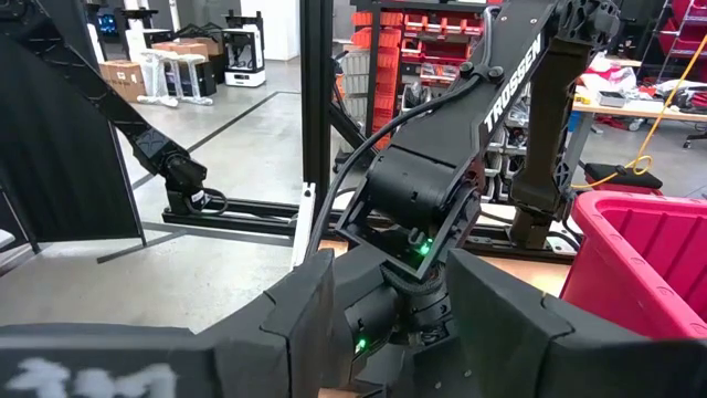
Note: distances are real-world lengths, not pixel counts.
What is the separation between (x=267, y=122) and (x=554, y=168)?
3.51m

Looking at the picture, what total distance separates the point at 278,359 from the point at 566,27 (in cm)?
36.6

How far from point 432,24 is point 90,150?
1.76 m

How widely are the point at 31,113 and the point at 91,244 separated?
695 millimetres

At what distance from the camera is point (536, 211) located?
554 millimetres

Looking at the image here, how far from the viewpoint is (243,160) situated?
9.259ft

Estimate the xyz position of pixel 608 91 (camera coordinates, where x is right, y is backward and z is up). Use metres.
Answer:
(1.446, -2.019, 0.625)

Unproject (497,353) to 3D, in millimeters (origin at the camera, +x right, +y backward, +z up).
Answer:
(30, -74, -32)

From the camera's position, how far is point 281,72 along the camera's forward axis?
16.748 ft

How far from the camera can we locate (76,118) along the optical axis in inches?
58.68

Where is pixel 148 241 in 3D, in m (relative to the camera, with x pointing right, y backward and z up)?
(-1.087, -1.874, -0.215)

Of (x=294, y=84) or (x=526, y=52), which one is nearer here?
(x=526, y=52)

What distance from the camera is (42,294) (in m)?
1.52

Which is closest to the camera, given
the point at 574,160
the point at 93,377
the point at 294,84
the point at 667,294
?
the point at 93,377

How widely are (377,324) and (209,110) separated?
4.21 m

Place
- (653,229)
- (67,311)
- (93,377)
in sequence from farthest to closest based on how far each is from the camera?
(67,311)
(653,229)
(93,377)

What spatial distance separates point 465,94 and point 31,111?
6.132 feet

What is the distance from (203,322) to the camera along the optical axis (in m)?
1.44

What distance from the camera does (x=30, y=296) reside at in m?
1.50

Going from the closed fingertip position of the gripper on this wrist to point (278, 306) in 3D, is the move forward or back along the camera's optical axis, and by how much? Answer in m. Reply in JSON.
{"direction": "back", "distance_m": 0.042}

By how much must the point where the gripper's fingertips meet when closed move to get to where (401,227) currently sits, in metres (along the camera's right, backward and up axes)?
(0.022, -0.138, 0.000)

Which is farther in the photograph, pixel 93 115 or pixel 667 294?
pixel 93 115

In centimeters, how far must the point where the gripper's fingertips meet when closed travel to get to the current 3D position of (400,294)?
13.0

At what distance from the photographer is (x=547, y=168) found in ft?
1.57

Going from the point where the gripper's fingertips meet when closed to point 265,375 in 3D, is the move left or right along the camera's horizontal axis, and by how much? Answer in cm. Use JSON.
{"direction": "left", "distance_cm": 2.3}

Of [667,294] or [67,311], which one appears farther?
[67,311]

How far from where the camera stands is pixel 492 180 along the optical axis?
2.13m
